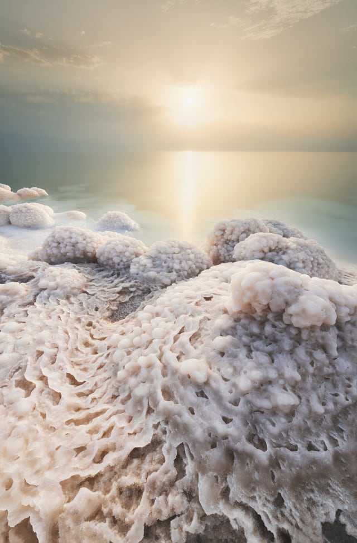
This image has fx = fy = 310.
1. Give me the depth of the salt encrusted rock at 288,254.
Close to 160.5 cm.
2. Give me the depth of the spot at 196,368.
Close to 91.8 cm.
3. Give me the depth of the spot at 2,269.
Close to 162.1 cm.
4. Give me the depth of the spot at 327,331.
Close to 94.4 cm.
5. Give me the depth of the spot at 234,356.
Close to 94.4 cm.
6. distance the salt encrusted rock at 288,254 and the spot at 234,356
I get 84.7 cm.
